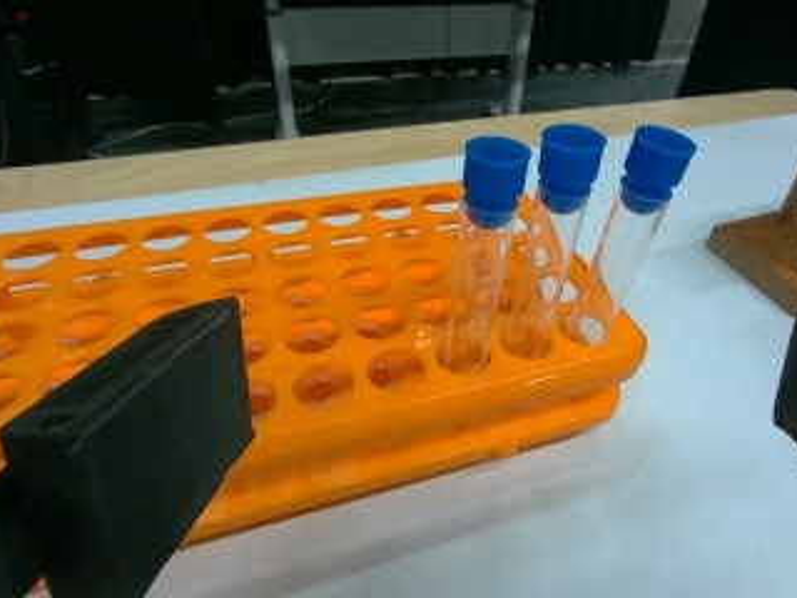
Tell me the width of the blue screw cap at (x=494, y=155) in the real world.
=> 0.6 in
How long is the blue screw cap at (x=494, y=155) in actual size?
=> 0.9 in
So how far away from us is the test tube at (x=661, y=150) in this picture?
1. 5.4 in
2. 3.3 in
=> 1. 5.4 in
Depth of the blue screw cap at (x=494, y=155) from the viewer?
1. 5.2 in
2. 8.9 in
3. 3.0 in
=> 1. 5.2 in
